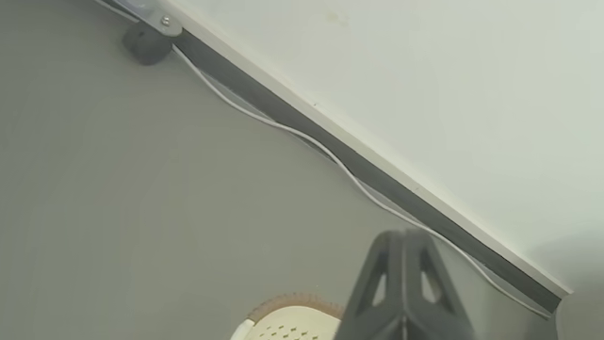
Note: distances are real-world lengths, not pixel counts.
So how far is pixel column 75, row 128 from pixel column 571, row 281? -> 85.7 centimeters
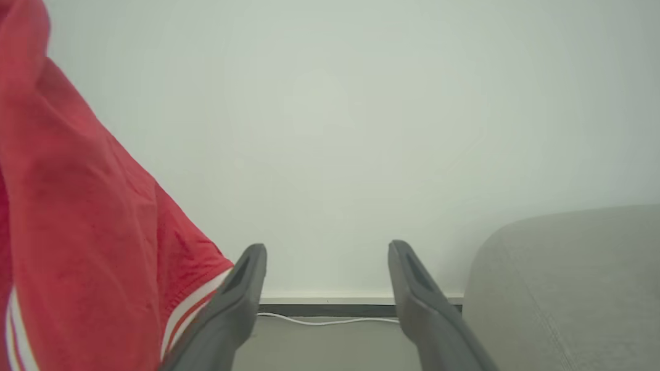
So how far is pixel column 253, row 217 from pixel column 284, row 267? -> 15.5 centimeters
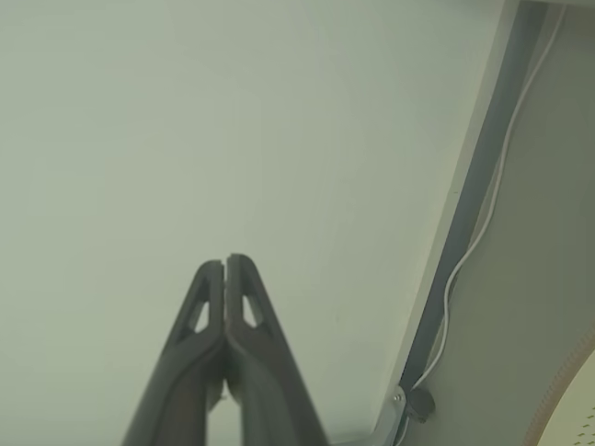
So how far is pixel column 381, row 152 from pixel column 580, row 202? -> 26.5 centimeters
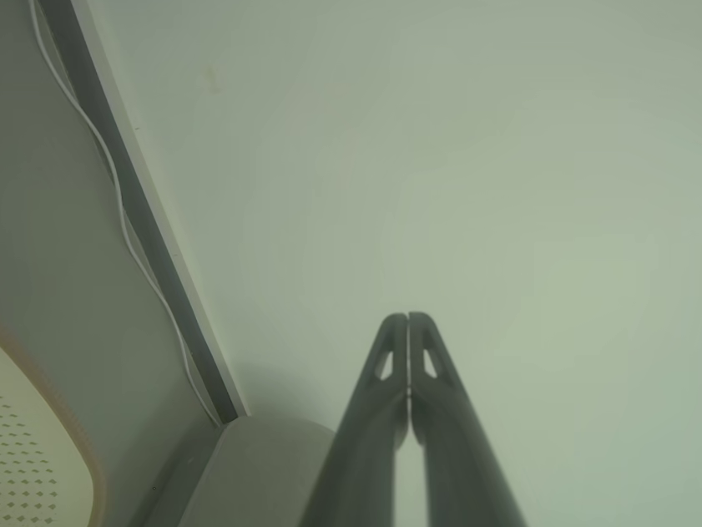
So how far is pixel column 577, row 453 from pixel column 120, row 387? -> 90.5 centimeters
